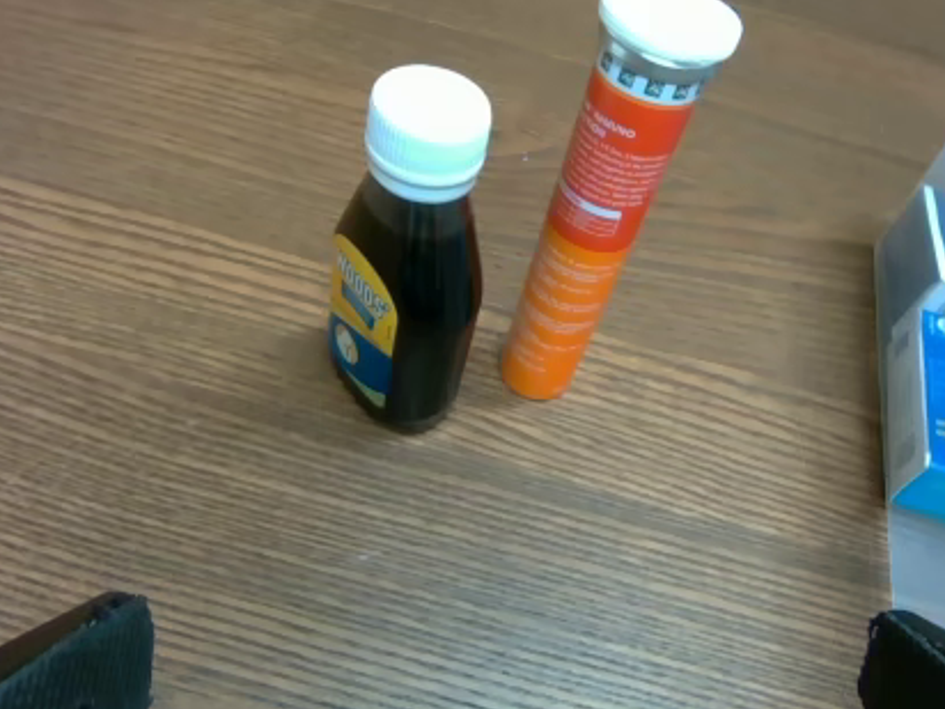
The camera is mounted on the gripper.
(1) How far left/right must the TCP travel to sit in line with the dark bottle at (407, 258)? Report lengths in m.
Solution: left: 0.025 m
(2) how much further forward from the fingertips to the dark bottle at (407, 258)
Report lengths in m.
Solution: ~0.120 m
(3) The orange tube at (606, 189), relative to the gripper: left side or right side?
Solution: right
